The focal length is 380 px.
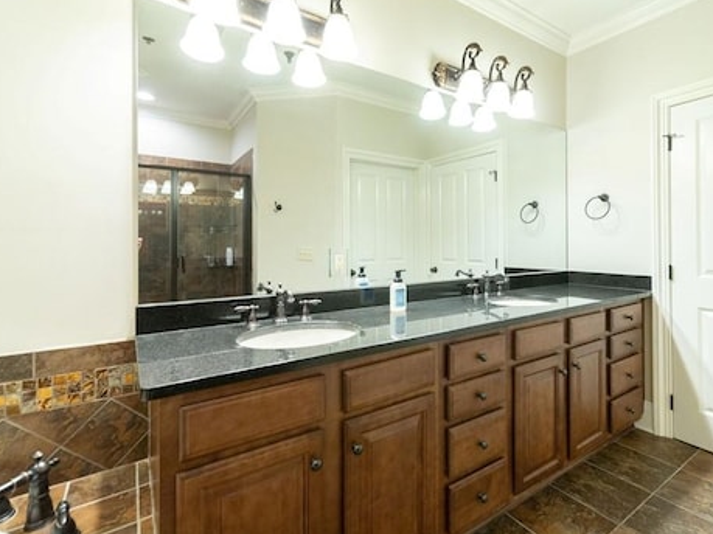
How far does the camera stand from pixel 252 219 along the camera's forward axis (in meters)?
1.66

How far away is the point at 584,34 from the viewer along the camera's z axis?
242 cm

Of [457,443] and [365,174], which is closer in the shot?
[457,443]

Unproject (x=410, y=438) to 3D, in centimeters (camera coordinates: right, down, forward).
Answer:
(18, 55, 121)

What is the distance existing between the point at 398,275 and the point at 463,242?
64cm

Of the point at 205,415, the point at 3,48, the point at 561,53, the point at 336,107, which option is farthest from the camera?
the point at 561,53

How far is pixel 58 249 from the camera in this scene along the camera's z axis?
4.17 ft

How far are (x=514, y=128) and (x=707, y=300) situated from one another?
1.50 m

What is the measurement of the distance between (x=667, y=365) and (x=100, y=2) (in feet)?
10.1

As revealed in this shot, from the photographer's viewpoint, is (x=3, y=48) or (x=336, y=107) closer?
(x=3, y=48)

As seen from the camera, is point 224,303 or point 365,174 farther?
point 365,174

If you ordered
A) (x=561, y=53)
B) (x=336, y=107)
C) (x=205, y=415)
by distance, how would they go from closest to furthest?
1. (x=205, y=415)
2. (x=336, y=107)
3. (x=561, y=53)

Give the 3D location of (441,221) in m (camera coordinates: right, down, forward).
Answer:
(0.52, -0.27, 2.22)

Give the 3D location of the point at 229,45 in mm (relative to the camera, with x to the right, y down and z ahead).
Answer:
(-473, -849, 1569)

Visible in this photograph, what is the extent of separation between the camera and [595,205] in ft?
7.91

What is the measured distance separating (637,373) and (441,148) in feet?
5.77

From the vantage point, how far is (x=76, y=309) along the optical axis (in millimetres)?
1290

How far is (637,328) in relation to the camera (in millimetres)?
2091

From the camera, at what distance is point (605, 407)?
186 centimetres

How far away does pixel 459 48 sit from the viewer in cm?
208

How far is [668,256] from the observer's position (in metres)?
2.06

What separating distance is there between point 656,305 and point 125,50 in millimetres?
2809

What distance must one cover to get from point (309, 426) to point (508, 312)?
0.98 metres
